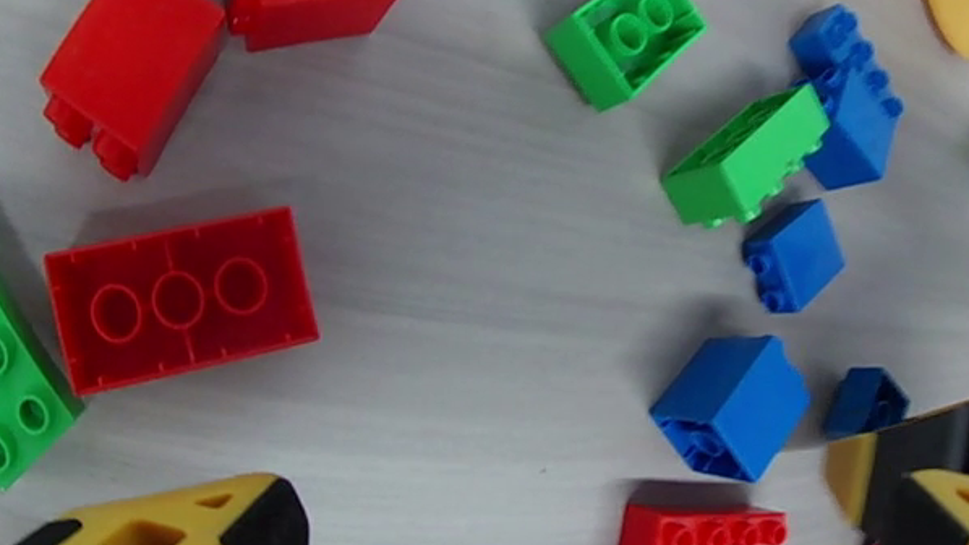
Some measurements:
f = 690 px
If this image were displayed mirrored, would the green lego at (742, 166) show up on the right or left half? left
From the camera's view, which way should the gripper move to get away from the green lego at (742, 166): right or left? left
